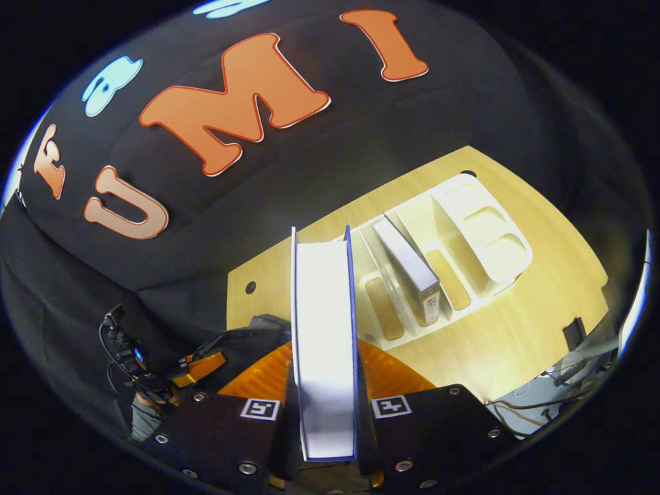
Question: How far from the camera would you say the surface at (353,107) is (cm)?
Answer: 42.9

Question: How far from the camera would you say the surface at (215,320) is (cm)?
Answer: 95.7

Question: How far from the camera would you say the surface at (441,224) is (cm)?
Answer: 41.6

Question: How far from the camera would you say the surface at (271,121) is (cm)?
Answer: 40.9

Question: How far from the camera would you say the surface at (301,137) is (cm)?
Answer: 47.2

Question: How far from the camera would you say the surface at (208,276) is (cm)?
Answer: 80.2

